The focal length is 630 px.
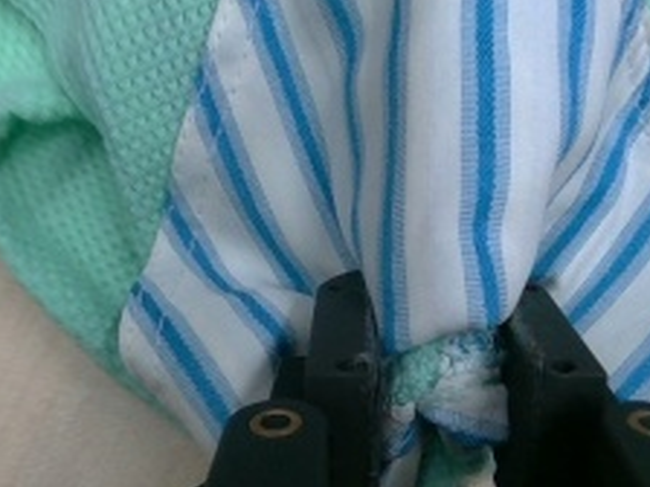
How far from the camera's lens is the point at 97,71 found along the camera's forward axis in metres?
0.101

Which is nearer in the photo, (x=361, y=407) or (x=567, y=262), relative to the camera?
(x=361, y=407)

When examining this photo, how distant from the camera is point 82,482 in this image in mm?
109

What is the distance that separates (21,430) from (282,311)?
0.054 meters

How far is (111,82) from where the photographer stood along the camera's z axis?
100mm

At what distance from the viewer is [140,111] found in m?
0.100

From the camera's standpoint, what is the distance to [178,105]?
100 mm

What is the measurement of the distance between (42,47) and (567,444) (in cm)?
10.6

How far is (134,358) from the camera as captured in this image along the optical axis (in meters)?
0.094

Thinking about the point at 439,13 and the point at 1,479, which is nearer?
the point at 439,13

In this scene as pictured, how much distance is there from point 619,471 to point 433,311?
0.101 ft

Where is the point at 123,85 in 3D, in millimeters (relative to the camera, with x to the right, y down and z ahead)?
(-31, -24, 100)

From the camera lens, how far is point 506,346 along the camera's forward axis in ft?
0.281

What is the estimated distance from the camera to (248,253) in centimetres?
9.9

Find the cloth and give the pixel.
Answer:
(454, 140)

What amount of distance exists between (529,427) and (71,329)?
0.073 metres

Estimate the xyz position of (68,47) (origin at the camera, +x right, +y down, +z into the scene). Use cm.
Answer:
(-4.1, -3.2, 10.7)
